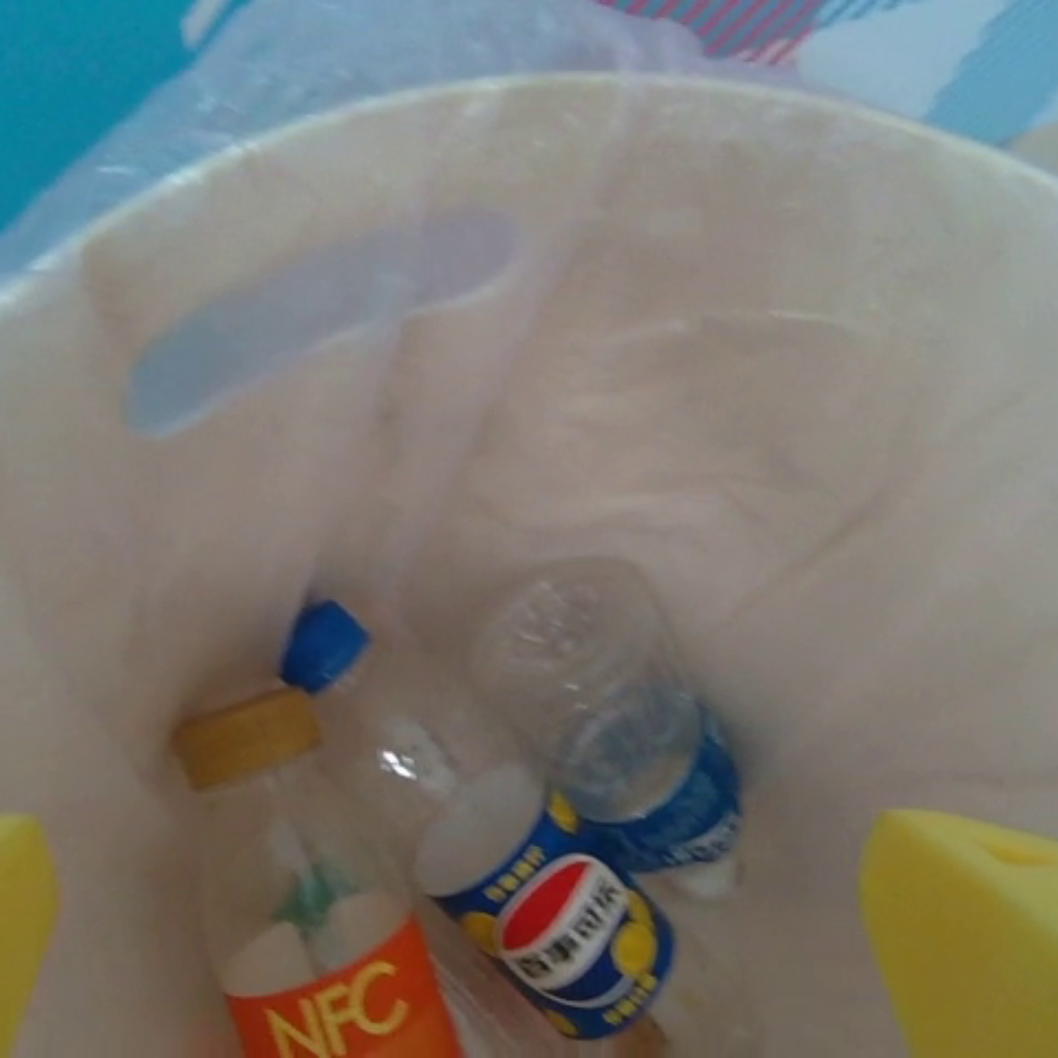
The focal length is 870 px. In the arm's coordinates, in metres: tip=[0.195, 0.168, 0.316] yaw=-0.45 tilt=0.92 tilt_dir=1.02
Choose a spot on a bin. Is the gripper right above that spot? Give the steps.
Bin: pixel (748, 397)
Going straight down, the gripper lands at: (375, 921)
Gap right in the image ~ 0.084 m
Gap up in the image ~ 0.115 m
Image right, in the arm's axes = (cos(yaw), sin(yaw)) = (cos(-0.45), sin(-0.45)) = (0.900, -0.435)
Image up, in the arm's axes = (-sin(yaw), cos(yaw)) = (0.435, 0.900)
Move = gap right * image right + gap up * image up = 0.084 * (0.900, -0.435) + 0.115 * (0.435, 0.900) = (0.126, 0.067) m
New position = tip + move = (0.195, 0.168) + (0.126, 0.067) = (0.321, 0.235) m
Distance to move = sqrt(0.126**2 + 0.067**2) = 0.143 m
Lined up (within 0.02 m)? 0.143 >= 0.02, so no
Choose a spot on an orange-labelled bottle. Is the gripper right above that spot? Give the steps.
Orange-labelled bottle: pixel (318, 970)
Going straight down, the gripper lands at: (375, 921)
Gap right in the image ~ -0.015 m
Gap up in the image ~ -0.013 m
Image right, in the arm's axes = (cos(yaw), sin(yaw)) = (cos(-0.45), sin(-0.45)) = (0.900, -0.435)
Image up, in the arm's axes = (-sin(yaw), cos(yaw)) = (0.435, 0.900)
Move = gap right * image right + gap up * image up = -0.015 * (0.900, -0.435) + (-0.013) * (0.435, 0.900) = (-0.019, -0.005) m
New position = tip + move = (0.195, 0.168) + (-0.019, -0.005) = (0.176, 0.163) m
Distance to move = sqrt((-0.019)**2 + (-0.005)**2) = 0.01965 m
Lined up (within 0.02 m)? 0.01965 < 0.02, so yes
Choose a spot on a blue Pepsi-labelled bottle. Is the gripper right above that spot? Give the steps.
Blue Pepsi-labelled bottle: pixel (560, 926)
Going straight down, the gripper lands at: (375, 921)
Gap right in the image ~ 0.061 m
Gap up in the image ~ 0.000 m
Image right, in the arm's axes = (cos(yaw), sin(yaw)) = (cos(-0.45), sin(-0.45)) = (0.900, -0.435)
Image up, in the arm's axes = (-sin(yaw), cos(yaw)) = (0.435, 0.900)
Move = gap right * image right + gap up * image up = 0.061 * (0.900, -0.435) + 0.000 * (0.435, 0.900) = (0.055, -0.027) m
New position = tip + move = (0.195, 0.168) + (0.055, -0.027) = (0.250, 0.141) m
Distance to move = sqrt(0.055**2 + (-0.027)**2) = 0.061 m
Lined up (within 0.02 m)? 0.061 >= 0.02, so no
